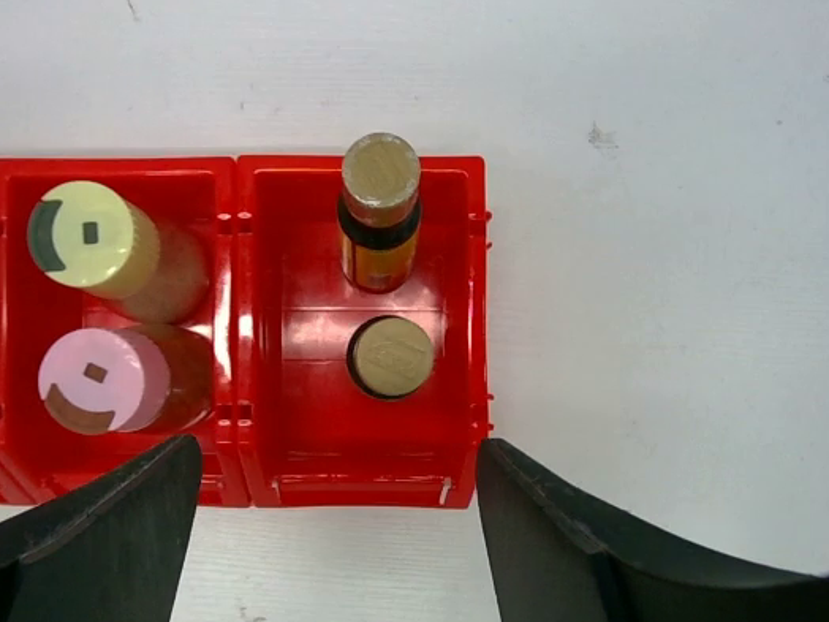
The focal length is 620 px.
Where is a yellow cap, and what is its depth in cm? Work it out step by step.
Position in the image: (94, 244)
Opposite edges: (78, 287), (110, 190)
Apparent size = sqrt((110 - 78)^2 + (287 - 190)^2) = 102 px
Real size: about 4.4 cm
Distance = focal length * real size / apparent size = 620 * 4.4 / 102 = 26.7 cm
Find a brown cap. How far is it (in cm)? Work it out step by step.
Position in the image: (378, 162)
Opposite edges: (381, 133), (381, 227)
Apparent size = 227 - 133 = 94 px
Real size: about 3.3 cm
Distance = focal length * real size / apparent size = 620 * 3.3 / 94 = 21.8 cm
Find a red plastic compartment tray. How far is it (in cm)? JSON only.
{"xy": [291, 434], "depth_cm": 36.5}
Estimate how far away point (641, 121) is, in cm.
36.7
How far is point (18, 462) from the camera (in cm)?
30.7
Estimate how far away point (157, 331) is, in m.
0.33
